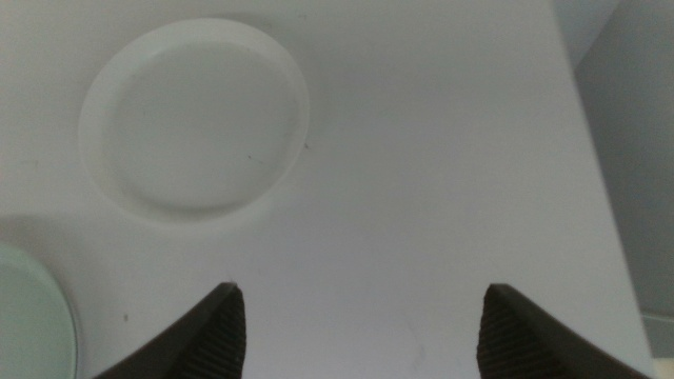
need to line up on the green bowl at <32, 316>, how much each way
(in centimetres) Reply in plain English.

It needs 23.9cm left and 14.6cm down.

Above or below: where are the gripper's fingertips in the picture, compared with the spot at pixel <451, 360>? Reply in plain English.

The gripper's fingertips appear above the spot at pixel <451, 360> in the picture.

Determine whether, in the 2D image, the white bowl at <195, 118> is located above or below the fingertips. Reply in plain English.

The white bowl at <195, 118> appears above the fingertips in the 2D image.

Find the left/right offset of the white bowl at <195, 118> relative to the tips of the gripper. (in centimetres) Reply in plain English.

From here, 12.9cm left.

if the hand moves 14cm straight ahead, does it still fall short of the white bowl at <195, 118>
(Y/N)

Y

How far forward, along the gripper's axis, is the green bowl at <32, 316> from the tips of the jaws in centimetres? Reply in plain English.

20.6cm.

